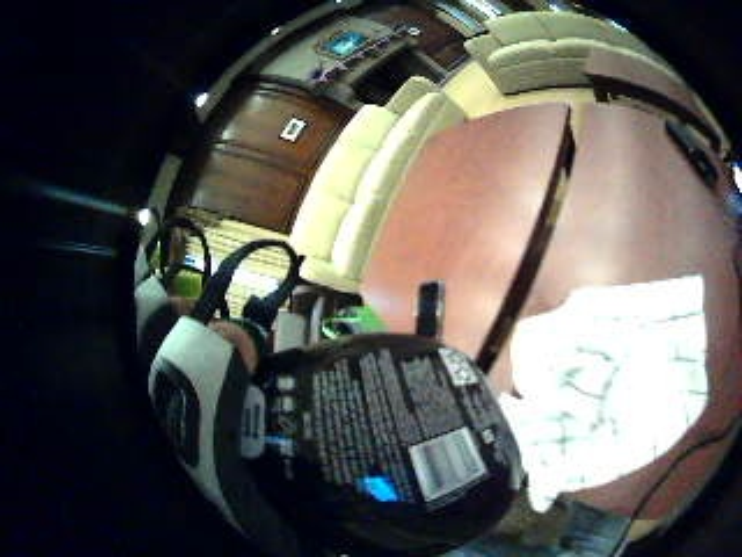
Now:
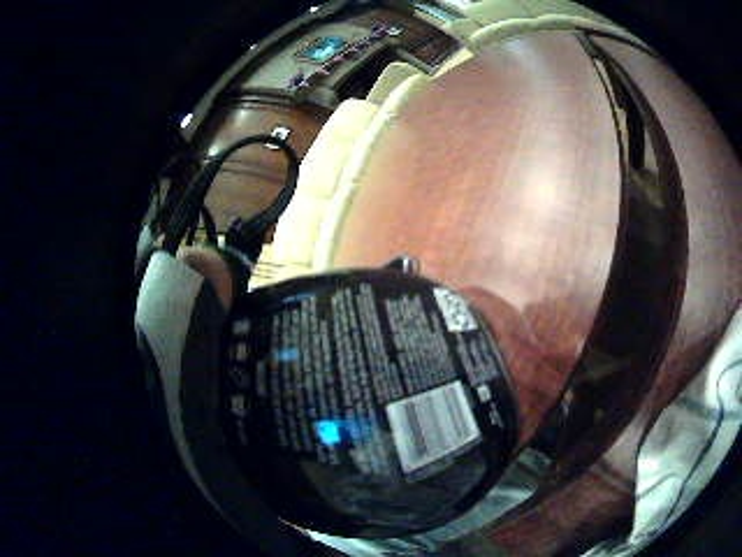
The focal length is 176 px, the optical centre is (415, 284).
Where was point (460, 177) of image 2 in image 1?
[460, 242]
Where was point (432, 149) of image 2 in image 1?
[448, 213]
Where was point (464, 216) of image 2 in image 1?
[460, 264]
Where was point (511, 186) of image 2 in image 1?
[480, 256]
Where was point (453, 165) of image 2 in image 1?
[458, 233]
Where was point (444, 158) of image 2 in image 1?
[454, 225]
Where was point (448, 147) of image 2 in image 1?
[457, 218]
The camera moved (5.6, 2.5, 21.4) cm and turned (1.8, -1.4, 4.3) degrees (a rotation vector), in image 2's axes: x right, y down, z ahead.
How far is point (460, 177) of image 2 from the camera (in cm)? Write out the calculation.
Same point in image 1: (460, 242)
Lens distortion: too large to triangulate
Depth ~ 16.5 cm
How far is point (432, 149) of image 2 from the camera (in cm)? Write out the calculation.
Same point in image 1: (448, 213)
Lens distortion: too large to triangulate
Depth ~ 21.5 cm
